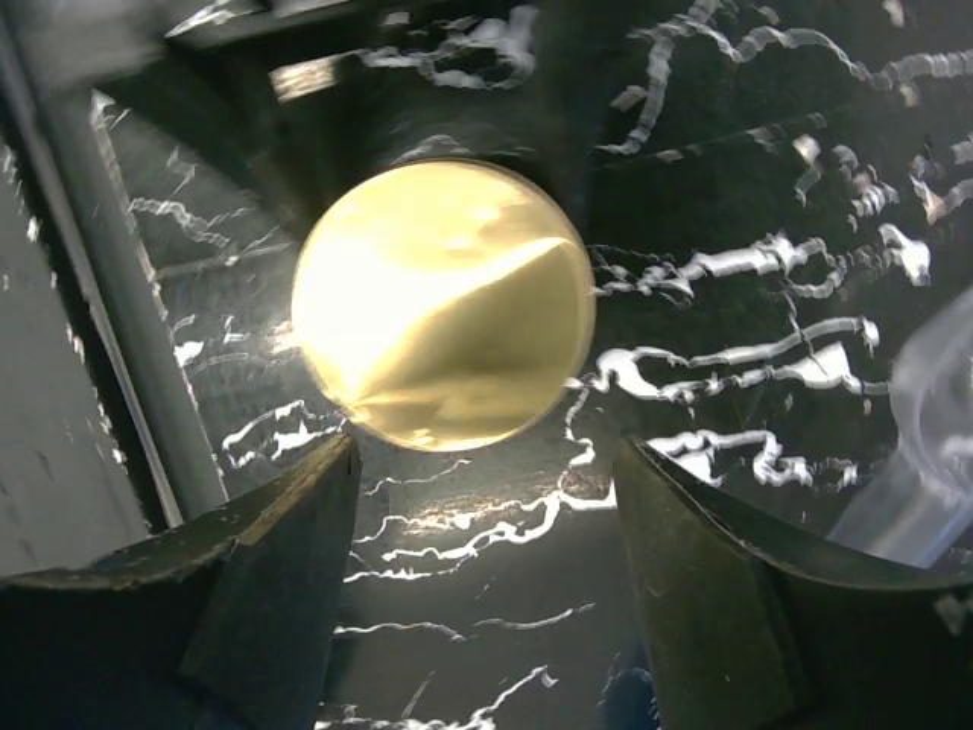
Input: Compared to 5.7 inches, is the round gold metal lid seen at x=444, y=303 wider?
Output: No.
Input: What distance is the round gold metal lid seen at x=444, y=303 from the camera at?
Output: 15.9 centimeters.
